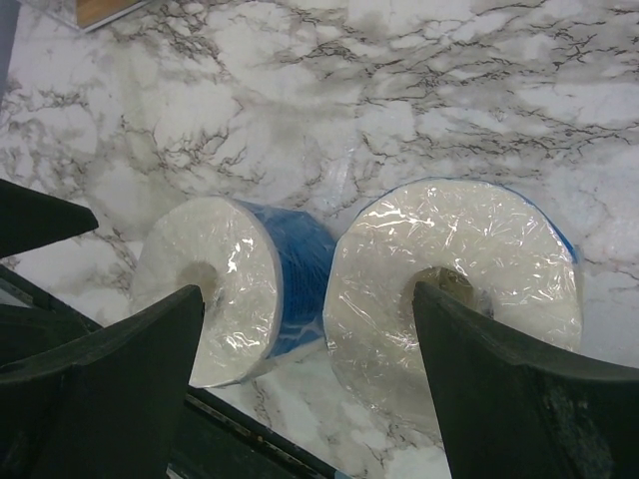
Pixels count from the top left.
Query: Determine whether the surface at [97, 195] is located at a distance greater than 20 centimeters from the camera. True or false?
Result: True
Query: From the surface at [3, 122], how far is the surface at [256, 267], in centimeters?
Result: Somewhere around 52.9 centimeters.
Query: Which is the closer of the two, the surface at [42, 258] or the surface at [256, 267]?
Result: The surface at [256, 267] is the nearer one.
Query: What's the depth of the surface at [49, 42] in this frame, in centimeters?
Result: Estimated at 47.7 centimeters.
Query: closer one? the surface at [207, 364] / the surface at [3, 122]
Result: The surface at [207, 364] is closer.
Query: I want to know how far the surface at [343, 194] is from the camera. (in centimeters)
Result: Its depth is about 29.9 centimeters.
